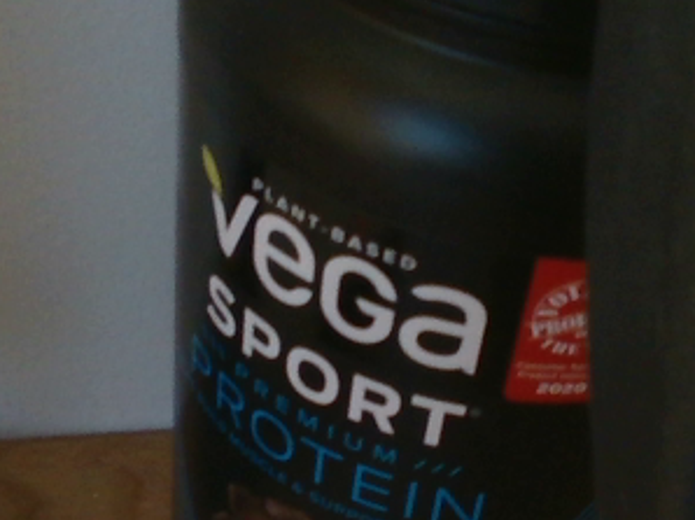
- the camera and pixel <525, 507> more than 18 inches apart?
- no
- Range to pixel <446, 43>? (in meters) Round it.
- 0.21 meters
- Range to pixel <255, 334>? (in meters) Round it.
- 0.26 meters
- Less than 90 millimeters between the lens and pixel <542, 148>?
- no
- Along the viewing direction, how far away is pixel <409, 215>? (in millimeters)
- 221 millimeters
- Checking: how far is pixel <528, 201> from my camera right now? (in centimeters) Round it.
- 22 centimeters
